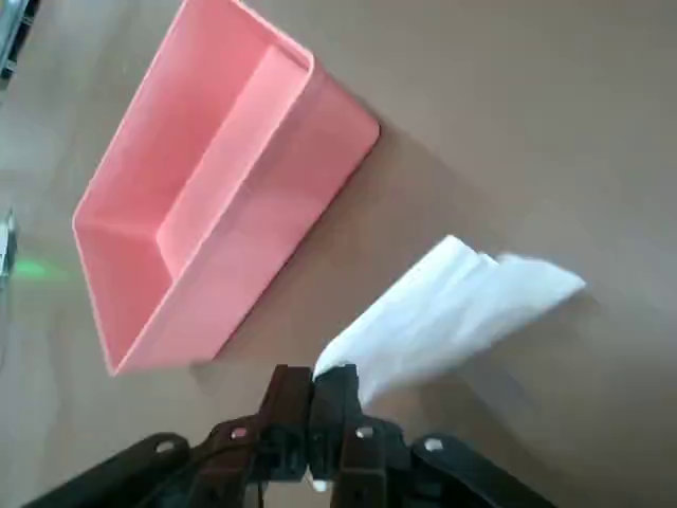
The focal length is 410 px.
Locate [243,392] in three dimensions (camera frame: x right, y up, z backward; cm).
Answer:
(-9.7, -13.2, -40.3)

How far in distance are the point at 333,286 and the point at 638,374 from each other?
22.1 centimetres

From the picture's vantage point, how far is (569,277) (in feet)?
0.79

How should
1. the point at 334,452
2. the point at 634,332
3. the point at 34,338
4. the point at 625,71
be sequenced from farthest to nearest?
1. the point at 34,338
2. the point at 625,71
3. the point at 634,332
4. the point at 334,452

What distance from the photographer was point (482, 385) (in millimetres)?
267

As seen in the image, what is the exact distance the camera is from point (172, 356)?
15.37 inches

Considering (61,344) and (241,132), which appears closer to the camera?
(241,132)

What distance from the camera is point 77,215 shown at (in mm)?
487

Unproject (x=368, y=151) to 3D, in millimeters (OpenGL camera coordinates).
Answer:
(24, 93, -359)

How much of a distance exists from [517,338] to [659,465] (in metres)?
0.09

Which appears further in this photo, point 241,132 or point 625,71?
point 241,132

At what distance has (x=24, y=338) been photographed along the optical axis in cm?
82.8

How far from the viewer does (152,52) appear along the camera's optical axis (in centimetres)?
69.1

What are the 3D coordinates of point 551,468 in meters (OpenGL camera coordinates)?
(0.122, -0.122, -0.235)

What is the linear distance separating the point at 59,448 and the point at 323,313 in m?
0.56

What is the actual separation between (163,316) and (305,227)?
144 millimetres

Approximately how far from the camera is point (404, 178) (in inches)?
13.11

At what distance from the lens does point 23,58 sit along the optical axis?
4.266 ft

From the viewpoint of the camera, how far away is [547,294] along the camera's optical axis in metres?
0.24

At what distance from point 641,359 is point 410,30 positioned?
307mm

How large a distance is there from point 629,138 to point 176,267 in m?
0.48

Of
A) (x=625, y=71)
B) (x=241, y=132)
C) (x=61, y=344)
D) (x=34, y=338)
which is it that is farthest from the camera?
(x=34, y=338)

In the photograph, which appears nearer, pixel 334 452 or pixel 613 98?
pixel 334 452
